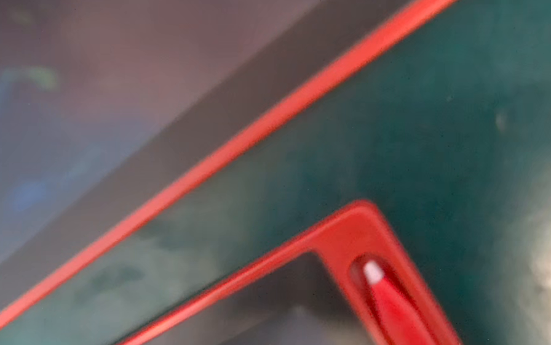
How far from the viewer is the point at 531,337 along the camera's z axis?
0.267 ft

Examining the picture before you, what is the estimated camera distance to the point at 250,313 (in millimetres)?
98

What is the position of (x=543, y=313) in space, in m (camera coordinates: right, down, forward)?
(0.058, 0.028, 0.079)

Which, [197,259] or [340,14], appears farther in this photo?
[197,259]

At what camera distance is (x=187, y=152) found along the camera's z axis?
0.298 feet

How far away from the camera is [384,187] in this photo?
8.3cm

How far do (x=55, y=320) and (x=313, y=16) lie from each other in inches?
3.95

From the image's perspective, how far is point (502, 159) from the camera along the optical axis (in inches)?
2.94

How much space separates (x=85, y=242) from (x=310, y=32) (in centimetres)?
7.0

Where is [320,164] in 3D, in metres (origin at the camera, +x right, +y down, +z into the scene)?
(0.010, -0.001, 0.085)

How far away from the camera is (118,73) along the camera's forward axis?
91mm

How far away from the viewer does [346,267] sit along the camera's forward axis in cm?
8.8

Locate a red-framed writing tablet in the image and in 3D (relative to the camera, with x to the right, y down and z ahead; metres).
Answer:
(155,339), at (-0.031, 0.041, 0.109)

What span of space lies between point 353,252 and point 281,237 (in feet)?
0.054

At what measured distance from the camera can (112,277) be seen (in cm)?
10.8

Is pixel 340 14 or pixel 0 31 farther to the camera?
pixel 0 31

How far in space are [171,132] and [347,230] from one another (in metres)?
0.041
